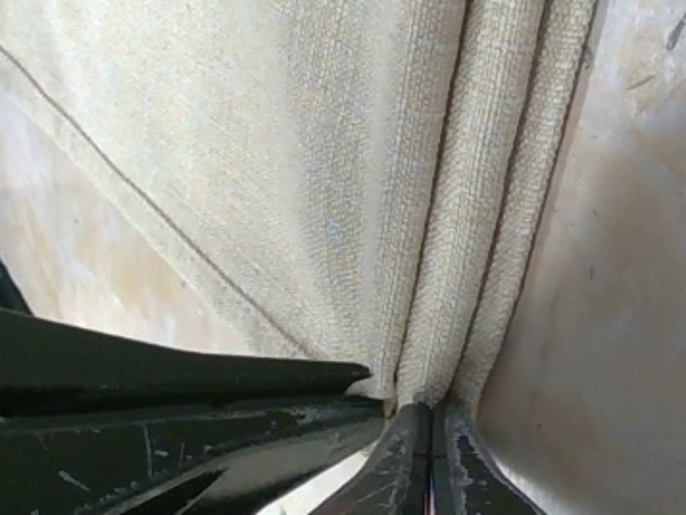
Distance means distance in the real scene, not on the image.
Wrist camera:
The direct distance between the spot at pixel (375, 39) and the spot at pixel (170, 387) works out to 68 millimeters.
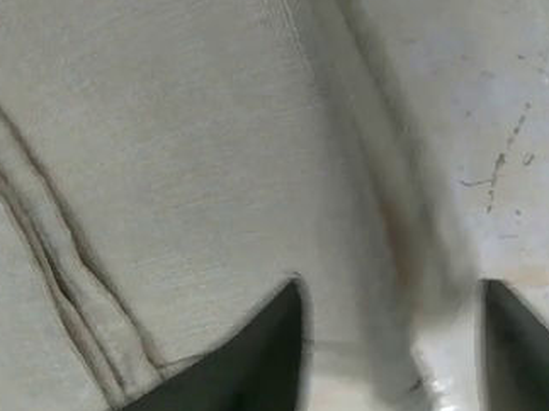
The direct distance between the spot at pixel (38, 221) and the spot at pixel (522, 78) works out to 129 millimeters.
